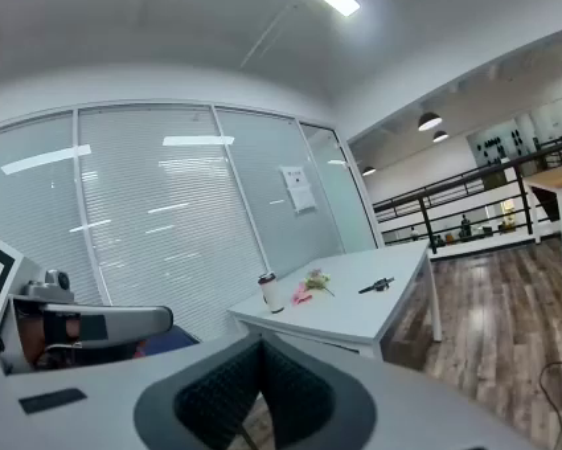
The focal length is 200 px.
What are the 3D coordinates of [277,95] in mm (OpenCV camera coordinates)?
(-24, -1602, 2267)

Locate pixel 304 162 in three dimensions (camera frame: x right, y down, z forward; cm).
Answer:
(27.2, -70.4, 220.6)

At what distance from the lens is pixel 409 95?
2217mm

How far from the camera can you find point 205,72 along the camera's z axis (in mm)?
1684

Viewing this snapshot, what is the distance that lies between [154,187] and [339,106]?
3.072 meters

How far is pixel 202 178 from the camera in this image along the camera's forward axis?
1.384m

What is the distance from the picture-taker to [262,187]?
172.2cm

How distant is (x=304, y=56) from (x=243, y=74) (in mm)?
1237

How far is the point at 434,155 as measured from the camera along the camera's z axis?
449.7 centimetres

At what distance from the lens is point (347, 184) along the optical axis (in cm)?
280.6

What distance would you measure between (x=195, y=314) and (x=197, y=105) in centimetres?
165.1

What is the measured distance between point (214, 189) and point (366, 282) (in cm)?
116.8

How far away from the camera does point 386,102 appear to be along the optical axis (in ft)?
8.058

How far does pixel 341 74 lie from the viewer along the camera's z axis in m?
2.789

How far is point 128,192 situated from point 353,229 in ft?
8.123

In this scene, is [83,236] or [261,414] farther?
[261,414]

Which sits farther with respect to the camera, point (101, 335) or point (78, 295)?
point (78, 295)

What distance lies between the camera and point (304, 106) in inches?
101.86

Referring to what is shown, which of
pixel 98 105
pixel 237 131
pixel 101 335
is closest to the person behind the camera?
pixel 101 335

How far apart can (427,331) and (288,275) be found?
1212mm

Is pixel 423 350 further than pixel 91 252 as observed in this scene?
Yes

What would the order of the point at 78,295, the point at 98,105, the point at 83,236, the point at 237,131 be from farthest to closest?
the point at 237,131 → the point at 98,105 → the point at 83,236 → the point at 78,295

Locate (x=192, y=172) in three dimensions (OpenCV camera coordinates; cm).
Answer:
(-63.3, -38.5, 134.1)
